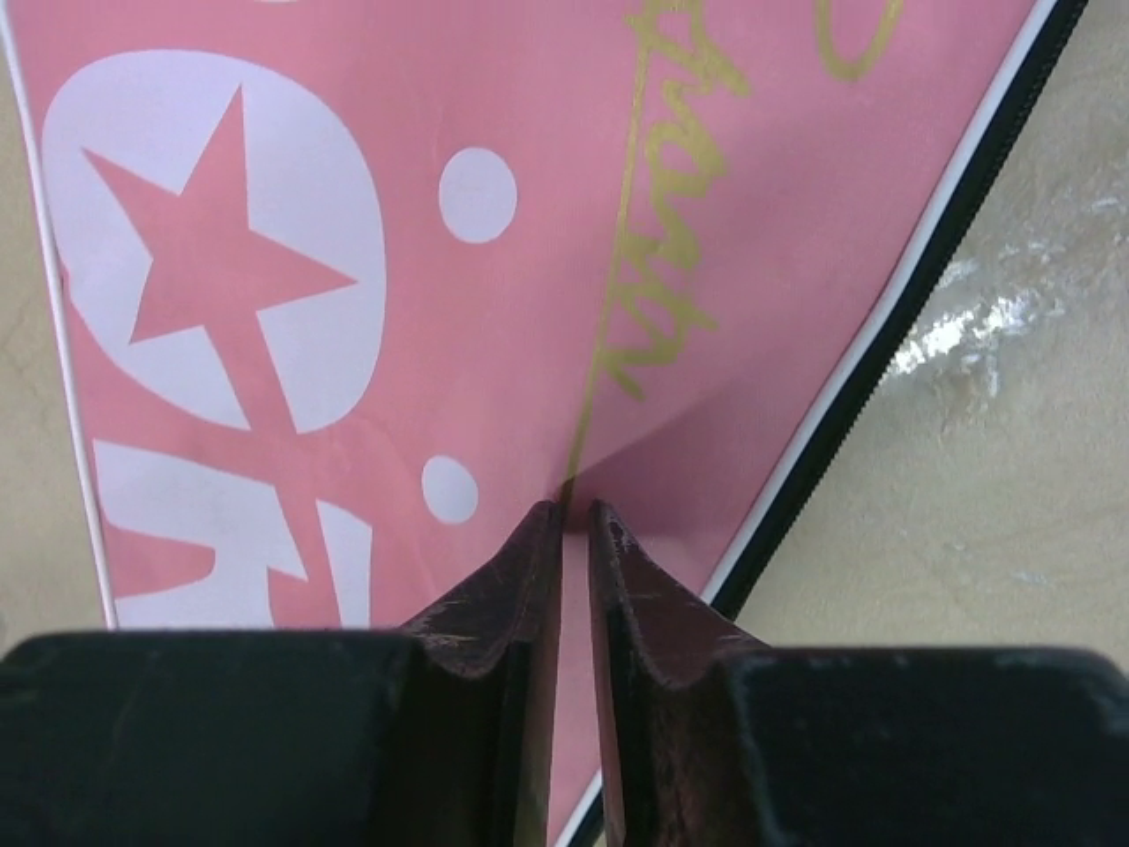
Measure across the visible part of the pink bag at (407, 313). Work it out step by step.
Physical size ≈ 22.2 cm
Edges: (55, 313), (916, 313)
Size in the image = 916 - 55 = 861 px
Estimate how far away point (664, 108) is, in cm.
13.6
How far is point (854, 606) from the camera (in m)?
0.193
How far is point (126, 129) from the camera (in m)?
0.164
